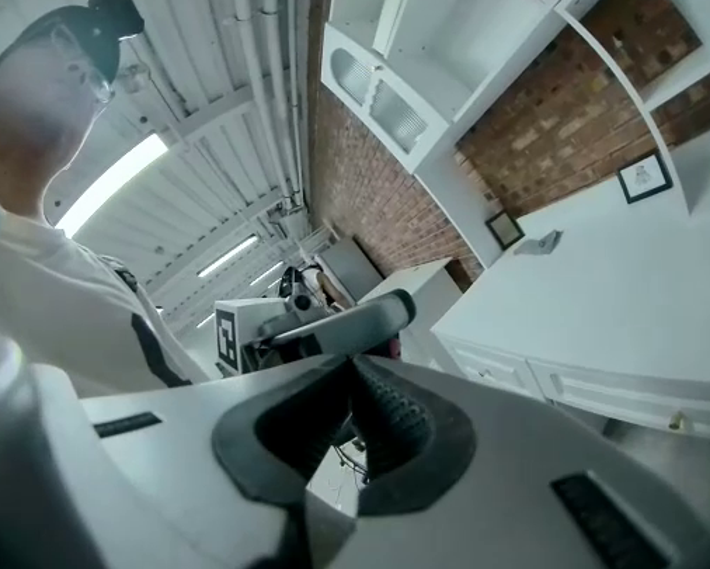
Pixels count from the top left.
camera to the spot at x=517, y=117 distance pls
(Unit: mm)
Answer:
519 millimetres
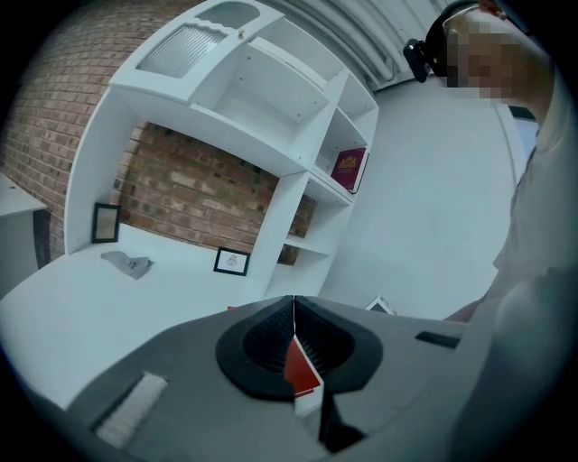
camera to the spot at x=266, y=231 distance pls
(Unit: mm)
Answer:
579 millimetres
